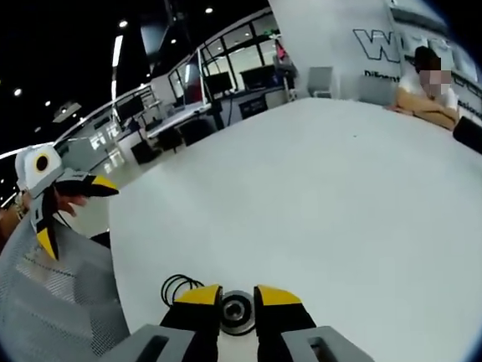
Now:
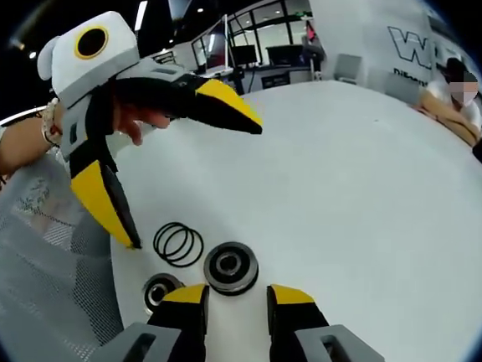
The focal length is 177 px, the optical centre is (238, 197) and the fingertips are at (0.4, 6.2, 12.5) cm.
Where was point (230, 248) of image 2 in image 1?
[234, 296]
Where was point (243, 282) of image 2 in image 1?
[247, 325]
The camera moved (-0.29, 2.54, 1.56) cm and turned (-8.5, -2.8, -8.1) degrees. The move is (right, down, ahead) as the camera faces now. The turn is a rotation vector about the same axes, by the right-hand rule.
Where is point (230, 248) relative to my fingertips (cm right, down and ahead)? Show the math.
Match in image 1: (234, 296)
Lens distortion: too large to triangulate
Depth by eye ≈ 13.8 cm
Right of the camera = (x - centre x) × depth / focal length = (230 - 238) × 13.8 / 177 = -0.6 cm
Down from the camera = (y - centre y) × depth / focal length = (248 - 197) × 13.8 / 177 = 4.0 cm
From the fingertips = (right, down, depth) - fingertips = (-0.6, 4.0, 13.8) - (0.4, 6.2, 12.5) = (-1.0, -2.2, 1.3) cm
Would closing now pinch that exact spot? no
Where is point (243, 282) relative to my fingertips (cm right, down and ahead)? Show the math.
Match in image 1: (247, 325)
Lens distortion: too large to triangulate
Depth by eye ≈ 11.9 cm
Right of the camera ≈ 0.4 cm
Down from the camera ≈ 6.2 cm
From the fingertips = (right, down, depth) - fingertips = (0.4, 6.2, 11.9) - (0.4, 6.2, 12.5) = (0.0, 0.0, -0.6) cm
Would closing now pinch that exact spot? yes
